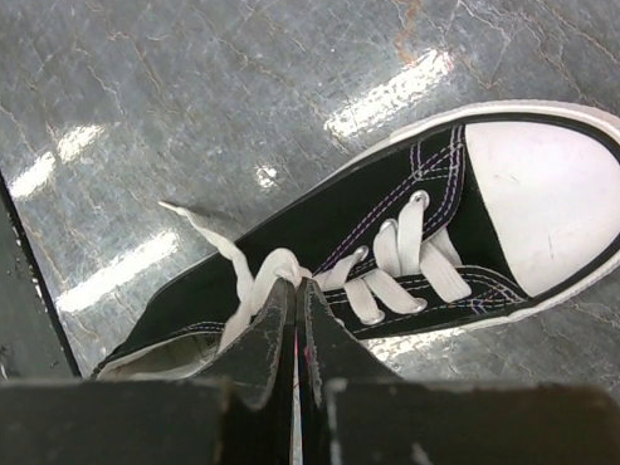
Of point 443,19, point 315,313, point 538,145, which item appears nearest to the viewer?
point 315,313

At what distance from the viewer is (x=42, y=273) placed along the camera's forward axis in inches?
14.06

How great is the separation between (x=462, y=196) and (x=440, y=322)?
0.054m

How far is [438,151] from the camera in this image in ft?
0.638

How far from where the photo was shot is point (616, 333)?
20.8 cm

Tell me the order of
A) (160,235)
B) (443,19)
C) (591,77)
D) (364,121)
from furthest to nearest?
1. (160,235)
2. (364,121)
3. (443,19)
4. (591,77)

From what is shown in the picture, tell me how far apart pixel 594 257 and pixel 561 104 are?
0.185ft

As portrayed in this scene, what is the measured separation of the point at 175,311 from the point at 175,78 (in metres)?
0.136

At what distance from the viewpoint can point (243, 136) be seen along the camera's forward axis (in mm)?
273

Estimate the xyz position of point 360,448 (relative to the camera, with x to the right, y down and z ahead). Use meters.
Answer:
(0.003, 0.014, 0.032)

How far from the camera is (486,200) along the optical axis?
0.181 metres

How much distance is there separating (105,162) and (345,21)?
181 mm

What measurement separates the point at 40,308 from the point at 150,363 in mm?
162

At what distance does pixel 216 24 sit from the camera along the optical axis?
10.74 inches

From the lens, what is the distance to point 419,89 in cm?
23.0

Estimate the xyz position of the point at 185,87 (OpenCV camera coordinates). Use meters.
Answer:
(-0.073, -0.085, 0.286)

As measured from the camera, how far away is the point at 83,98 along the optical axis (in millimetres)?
322

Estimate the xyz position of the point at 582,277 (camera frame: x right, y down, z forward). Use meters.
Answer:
(0.098, 0.016, 0.177)

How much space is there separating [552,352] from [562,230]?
0.074 meters

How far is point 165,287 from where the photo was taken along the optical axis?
270 mm

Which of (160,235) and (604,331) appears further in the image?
(160,235)

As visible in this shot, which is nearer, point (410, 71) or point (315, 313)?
point (315, 313)
